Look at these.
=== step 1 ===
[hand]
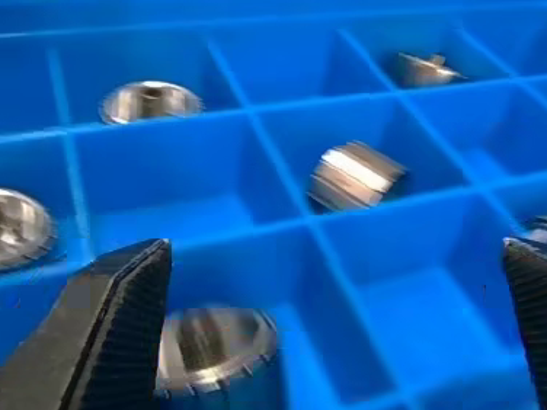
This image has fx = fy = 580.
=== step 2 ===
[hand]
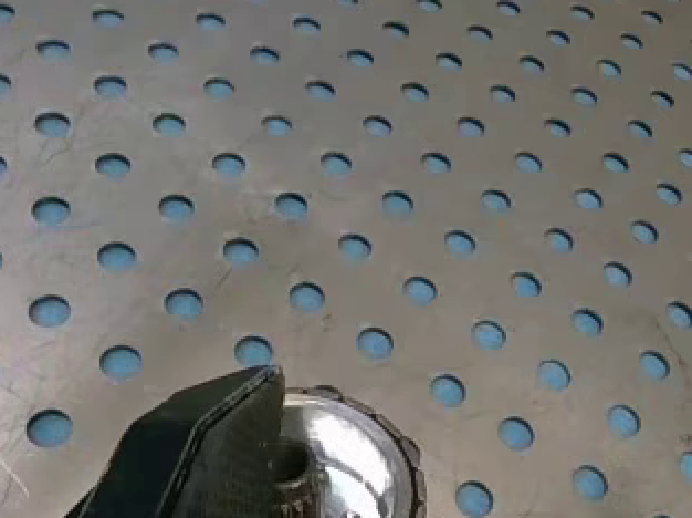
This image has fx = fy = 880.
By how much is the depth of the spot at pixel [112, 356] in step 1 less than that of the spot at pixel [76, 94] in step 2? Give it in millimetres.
108 millimeters.

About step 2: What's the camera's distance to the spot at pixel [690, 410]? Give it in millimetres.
160 millimeters.

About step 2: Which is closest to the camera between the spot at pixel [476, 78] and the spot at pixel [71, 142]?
The spot at pixel [71, 142].

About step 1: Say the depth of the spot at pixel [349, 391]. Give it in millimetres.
139 millimeters.

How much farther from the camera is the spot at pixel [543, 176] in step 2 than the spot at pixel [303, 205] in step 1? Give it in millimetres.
32 millimeters.

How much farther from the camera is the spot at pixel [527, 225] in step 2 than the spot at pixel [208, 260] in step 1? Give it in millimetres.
36 millimeters.

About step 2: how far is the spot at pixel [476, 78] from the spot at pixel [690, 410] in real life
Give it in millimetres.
91 millimeters.

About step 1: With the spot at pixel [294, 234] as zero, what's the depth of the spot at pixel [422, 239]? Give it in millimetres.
23 millimeters.

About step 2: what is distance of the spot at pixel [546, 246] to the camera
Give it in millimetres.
178 millimeters.

